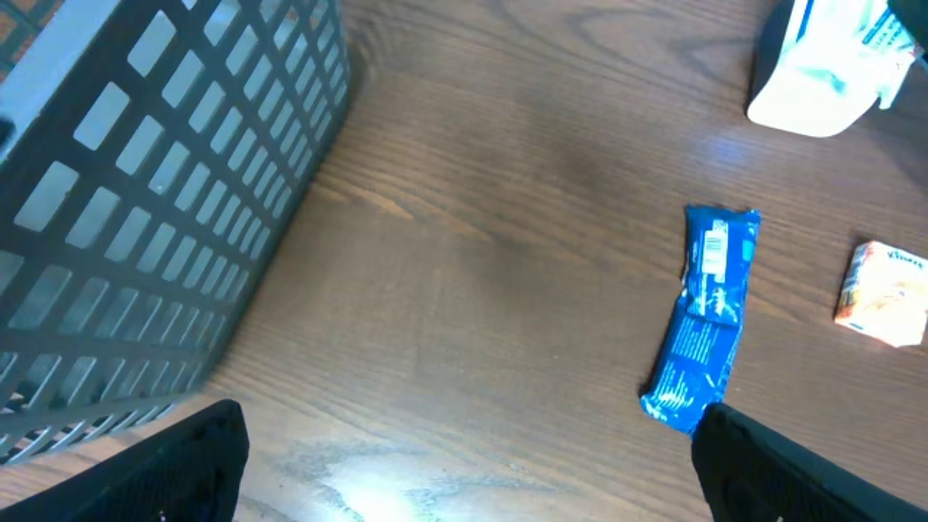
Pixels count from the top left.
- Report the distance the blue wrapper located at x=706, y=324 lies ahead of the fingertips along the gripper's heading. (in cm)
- roughly 24 cm
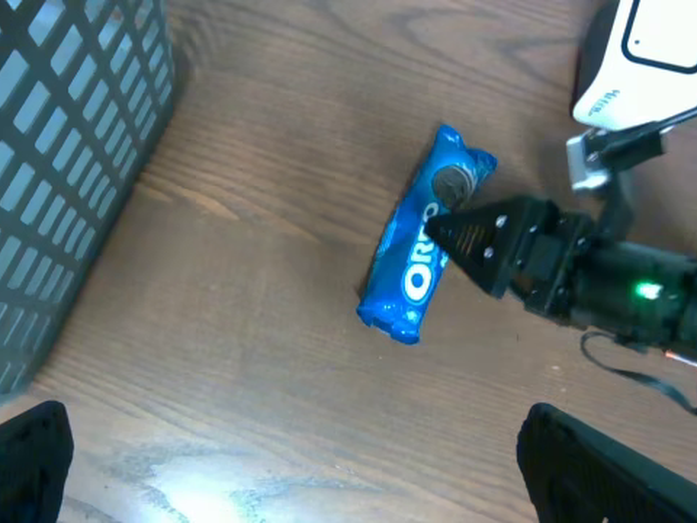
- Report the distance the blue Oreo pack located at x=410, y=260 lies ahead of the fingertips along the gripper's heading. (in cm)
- roughly 27 cm
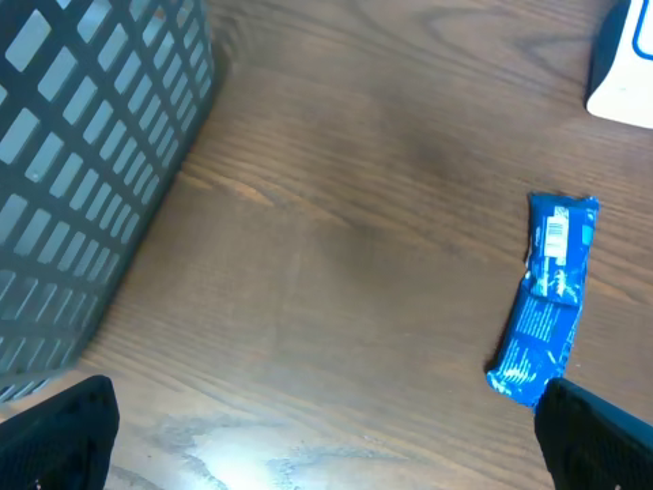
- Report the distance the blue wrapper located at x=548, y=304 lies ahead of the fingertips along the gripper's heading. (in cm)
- roughly 24 cm
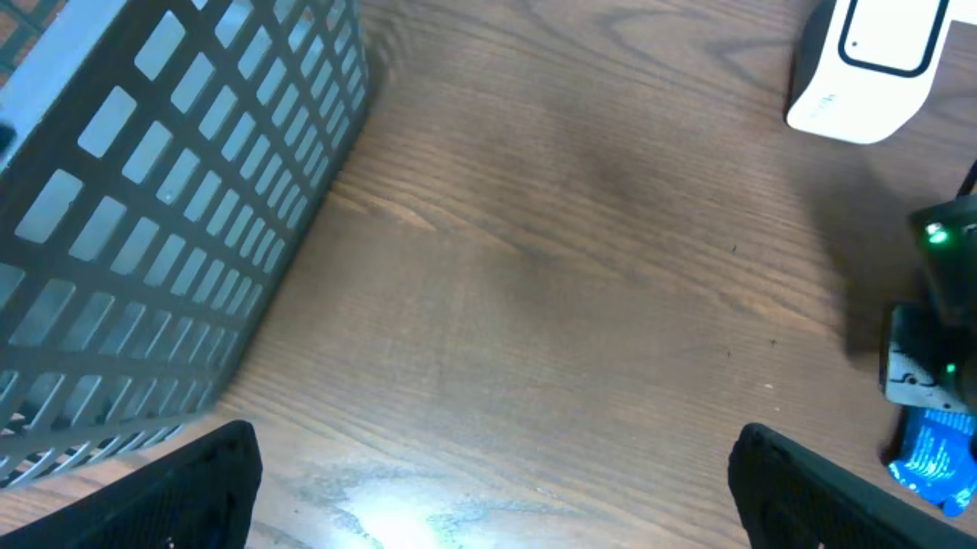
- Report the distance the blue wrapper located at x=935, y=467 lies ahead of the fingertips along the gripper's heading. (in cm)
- roughly 19 cm
